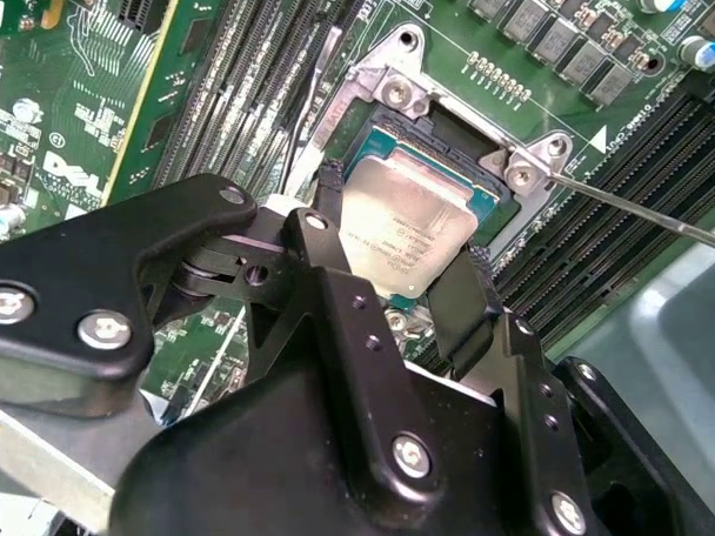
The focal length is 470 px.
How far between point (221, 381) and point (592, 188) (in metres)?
0.169

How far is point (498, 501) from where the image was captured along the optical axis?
0.071 metres

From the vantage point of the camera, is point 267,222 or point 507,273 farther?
point 507,273

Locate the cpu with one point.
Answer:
(411, 225)

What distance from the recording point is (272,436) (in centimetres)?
6.2

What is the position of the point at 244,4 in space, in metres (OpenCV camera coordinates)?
(-0.031, -0.073, 0.127)

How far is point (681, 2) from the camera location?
11.4 cm

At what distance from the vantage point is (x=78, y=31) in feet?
0.448

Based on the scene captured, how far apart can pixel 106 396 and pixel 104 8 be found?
0.125 metres

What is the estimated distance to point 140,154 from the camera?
132 mm

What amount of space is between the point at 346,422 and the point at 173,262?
0.150 feet

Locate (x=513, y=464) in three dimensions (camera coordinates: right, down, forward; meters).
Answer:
(0.025, 0.032, 0.075)

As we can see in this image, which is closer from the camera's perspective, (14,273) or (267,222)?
(14,273)

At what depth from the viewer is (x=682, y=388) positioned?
0.141m

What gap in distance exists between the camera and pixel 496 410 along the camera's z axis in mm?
91

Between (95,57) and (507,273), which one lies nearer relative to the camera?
(95,57)

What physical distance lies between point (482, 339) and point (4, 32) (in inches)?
5.63

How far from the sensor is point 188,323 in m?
0.196
